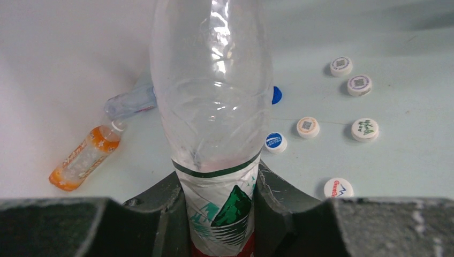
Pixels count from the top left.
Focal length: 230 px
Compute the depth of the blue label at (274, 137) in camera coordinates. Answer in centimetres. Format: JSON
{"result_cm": 33.4}
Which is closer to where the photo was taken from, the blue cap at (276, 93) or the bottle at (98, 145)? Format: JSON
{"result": "blue cap"}
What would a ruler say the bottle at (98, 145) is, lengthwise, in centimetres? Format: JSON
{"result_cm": 21.0}
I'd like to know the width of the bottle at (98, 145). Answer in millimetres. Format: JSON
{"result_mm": 61}
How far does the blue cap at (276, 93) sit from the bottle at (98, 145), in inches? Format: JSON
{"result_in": 15.8}
